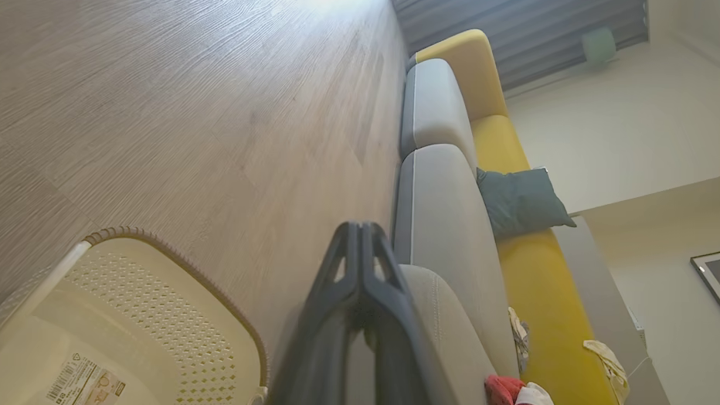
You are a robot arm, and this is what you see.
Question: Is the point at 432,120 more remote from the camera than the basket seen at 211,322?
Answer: Yes

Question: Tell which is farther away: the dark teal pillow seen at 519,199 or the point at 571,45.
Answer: The point at 571,45

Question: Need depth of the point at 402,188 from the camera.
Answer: 171.4 cm

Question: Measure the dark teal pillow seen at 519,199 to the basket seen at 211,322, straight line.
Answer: 179.2 cm

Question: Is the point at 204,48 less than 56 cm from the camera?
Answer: No

